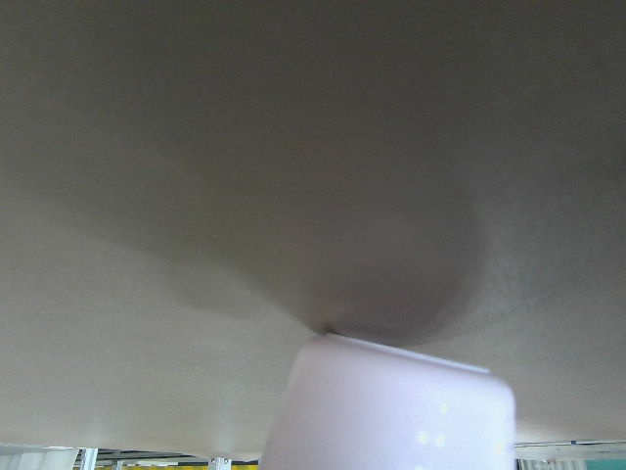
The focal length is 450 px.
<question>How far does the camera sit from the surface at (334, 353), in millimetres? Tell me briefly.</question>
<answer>The depth of the surface at (334, 353) is 99 millimetres.</answer>
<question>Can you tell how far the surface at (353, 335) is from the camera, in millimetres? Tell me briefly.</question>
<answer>The distance between the lens and the surface at (353, 335) is 137 millimetres.</answer>
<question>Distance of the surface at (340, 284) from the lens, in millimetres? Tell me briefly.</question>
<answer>The surface at (340, 284) is at a depth of 101 millimetres.</answer>
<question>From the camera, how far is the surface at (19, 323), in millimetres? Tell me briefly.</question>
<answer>The surface at (19, 323) lies at roughly 129 millimetres from the camera.</answer>
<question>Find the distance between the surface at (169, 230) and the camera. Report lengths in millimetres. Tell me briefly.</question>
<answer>Measured from the camera, the surface at (169, 230) is 79 millimetres away.</answer>
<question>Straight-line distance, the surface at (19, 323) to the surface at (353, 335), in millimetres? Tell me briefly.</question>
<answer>The distance of the surface at (19, 323) from the surface at (353, 335) is about 96 millimetres.</answer>
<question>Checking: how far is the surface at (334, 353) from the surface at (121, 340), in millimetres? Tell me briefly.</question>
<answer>The distance of the surface at (334, 353) from the surface at (121, 340) is about 80 millimetres.</answer>
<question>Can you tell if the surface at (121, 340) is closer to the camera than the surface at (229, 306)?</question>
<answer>no</answer>
